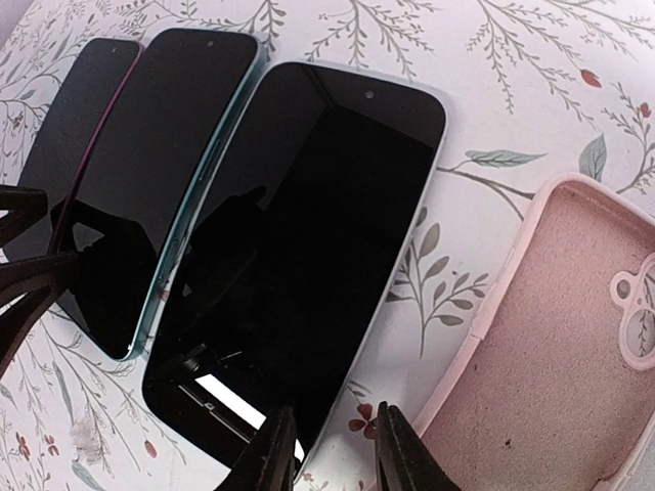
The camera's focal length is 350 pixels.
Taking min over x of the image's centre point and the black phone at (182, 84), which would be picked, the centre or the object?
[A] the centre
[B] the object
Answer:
B
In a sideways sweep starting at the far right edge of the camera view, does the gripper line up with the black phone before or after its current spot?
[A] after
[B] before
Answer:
A
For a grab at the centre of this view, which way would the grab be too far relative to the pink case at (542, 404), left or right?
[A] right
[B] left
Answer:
B
